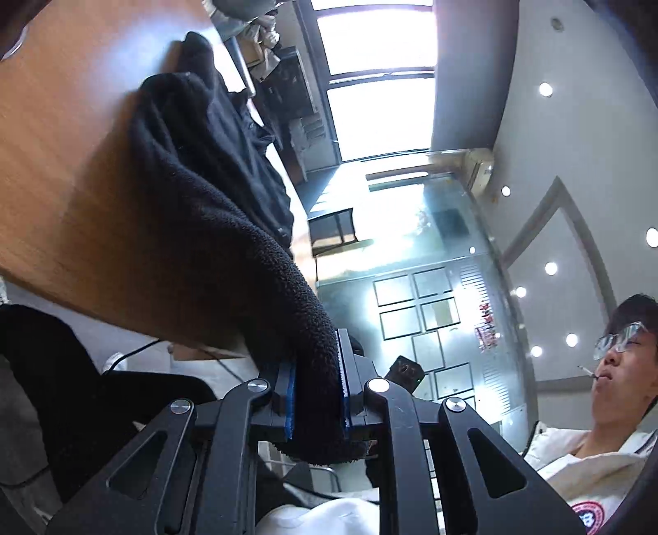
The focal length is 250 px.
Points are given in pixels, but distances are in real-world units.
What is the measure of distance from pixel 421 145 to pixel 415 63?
40.04 inches

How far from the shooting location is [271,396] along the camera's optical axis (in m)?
0.07

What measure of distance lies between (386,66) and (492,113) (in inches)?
47.20

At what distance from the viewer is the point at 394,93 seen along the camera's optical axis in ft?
6.04

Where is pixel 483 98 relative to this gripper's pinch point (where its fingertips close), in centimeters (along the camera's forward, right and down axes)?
(150.6, 155.9, -167.7)

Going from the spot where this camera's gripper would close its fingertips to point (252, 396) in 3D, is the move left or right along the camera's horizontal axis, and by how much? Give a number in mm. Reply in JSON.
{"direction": "left", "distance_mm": 20}

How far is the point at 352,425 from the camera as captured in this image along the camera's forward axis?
0.06 metres

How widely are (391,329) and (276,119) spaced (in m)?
2.07

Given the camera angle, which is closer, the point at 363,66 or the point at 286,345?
the point at 286,345

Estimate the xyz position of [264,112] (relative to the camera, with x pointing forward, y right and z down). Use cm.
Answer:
(143.9, -37.5, -105.5)

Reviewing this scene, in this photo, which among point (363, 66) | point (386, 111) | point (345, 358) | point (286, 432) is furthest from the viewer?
point (386, 111)

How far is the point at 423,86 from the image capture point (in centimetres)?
176.1

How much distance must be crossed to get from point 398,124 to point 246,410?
8.899 ft

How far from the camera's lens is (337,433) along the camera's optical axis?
0.268ft

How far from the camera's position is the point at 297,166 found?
199.6 centimetres

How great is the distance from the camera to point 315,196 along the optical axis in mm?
2502

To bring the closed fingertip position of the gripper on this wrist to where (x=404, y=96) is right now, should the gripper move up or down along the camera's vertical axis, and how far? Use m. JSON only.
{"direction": "up", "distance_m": 1.657}

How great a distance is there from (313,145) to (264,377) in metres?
2.46

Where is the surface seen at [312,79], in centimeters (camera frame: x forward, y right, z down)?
(163.7, -6.5, -155.1)

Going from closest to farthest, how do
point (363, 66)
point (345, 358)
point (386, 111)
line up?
point (345, 358), point (363, 66), point (386, 111)

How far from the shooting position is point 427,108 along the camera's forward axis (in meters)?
1.99

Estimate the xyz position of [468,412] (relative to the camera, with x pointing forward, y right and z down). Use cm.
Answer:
(5.7, 4.4, 4.2)

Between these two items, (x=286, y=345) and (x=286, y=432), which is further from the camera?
(x=286, y=345)

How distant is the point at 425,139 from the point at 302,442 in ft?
9.68

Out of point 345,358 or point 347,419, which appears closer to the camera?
point 347,419

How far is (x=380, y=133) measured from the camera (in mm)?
2266

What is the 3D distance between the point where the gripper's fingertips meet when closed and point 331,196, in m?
2.49
